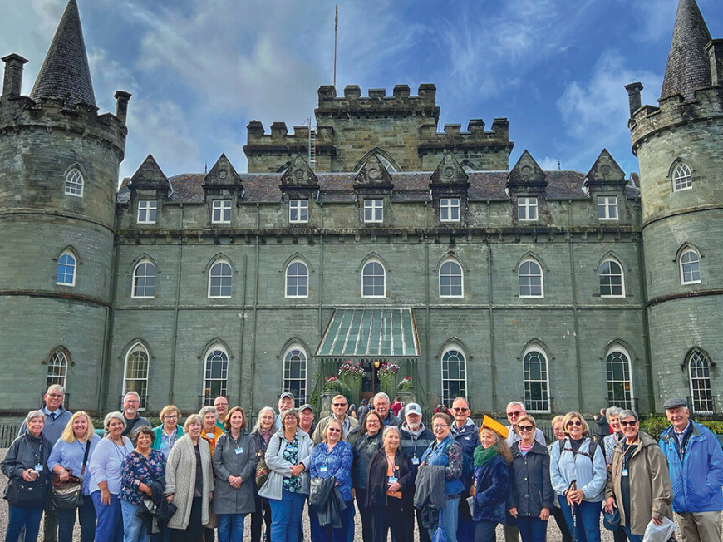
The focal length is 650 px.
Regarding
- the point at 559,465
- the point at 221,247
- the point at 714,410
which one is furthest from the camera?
the point at 221,247

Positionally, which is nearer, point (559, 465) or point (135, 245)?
point (559, 465)

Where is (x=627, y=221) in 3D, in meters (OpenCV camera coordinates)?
(11.35, -2.11, 27.59)

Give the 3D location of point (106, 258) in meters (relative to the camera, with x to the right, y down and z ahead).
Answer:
(-10.78, -0.54, 27.92)

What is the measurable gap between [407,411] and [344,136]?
27.6 meters

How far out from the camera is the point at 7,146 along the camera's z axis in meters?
27.2

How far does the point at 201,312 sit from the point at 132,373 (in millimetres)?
3800

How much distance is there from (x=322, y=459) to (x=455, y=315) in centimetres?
1878

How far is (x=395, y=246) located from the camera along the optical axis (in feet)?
91.4

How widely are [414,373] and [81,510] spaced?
17572mm

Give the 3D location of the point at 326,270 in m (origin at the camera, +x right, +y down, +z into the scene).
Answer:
(-1.49, -0.01, 27.77)

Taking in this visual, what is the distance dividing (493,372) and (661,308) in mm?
7046

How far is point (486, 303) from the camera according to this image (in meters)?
27.0

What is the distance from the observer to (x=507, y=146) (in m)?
34.1

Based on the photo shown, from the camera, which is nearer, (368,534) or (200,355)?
(368,534)

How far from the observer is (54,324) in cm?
2580

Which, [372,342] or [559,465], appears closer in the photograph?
[559,465]

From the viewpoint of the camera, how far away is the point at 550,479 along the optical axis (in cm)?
796

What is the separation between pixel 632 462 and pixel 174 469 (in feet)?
19.1

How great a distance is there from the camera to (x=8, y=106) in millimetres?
27243

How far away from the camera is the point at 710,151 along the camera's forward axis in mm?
25082

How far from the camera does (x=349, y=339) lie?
984 inches

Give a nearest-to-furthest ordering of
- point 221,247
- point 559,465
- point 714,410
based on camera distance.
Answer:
point 559,465 → point 714,410 → point 221,247
